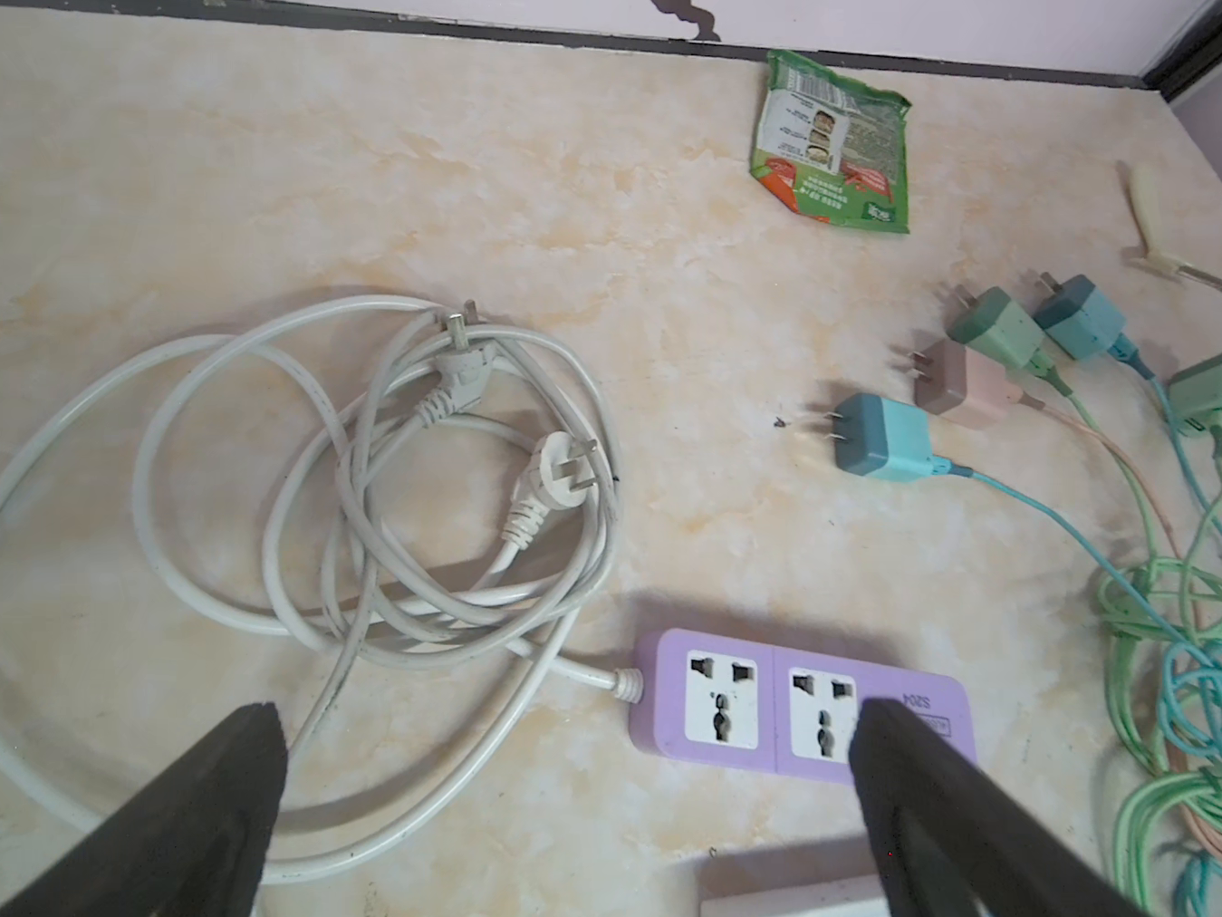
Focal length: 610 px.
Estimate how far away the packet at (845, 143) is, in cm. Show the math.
Actual span ~ 12.0 cm
Opposite edges: (757, 129), (904, 153)
Span in the image = sqrt((904 - 757)**2 + (153 - 129)**2) = 149 px
Depth = focal length * actual span / span in the image = 610 * 12.0 / 149 = 49.1 cm
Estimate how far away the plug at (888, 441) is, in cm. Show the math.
Actual span ~ 4.3 cm
Opposite edges: (882, 478), (896, 402)
Span in the image = sqrt((896 - 882)**2 + (478 - 402)**2) = 77 px
Depth = focal length * actual span / span in the image = 610 * 4.3 / 77 = 34.1 cm
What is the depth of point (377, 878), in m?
0.239
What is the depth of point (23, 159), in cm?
32.1
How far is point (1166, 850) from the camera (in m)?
0.316
